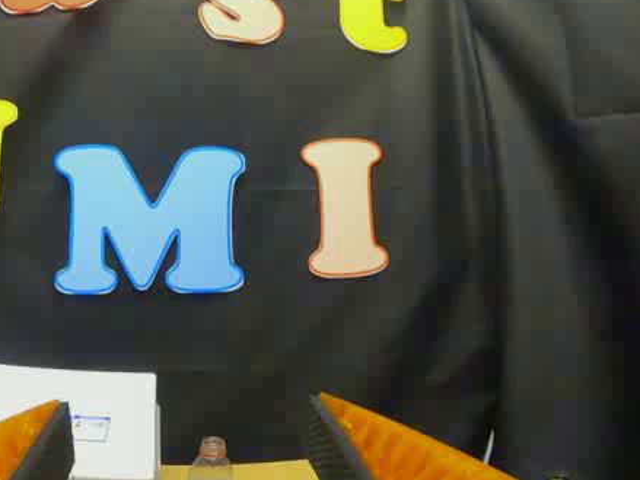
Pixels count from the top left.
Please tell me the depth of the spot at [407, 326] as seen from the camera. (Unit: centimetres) About 93.0 cm.
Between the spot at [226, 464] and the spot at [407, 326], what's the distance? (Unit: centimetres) Close to 52.6 cm.
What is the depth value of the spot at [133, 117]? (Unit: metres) 0.755 m from the camera.
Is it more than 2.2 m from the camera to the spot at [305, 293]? no
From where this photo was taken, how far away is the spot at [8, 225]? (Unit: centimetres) Around 67.6 cm.
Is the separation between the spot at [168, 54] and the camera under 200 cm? yes
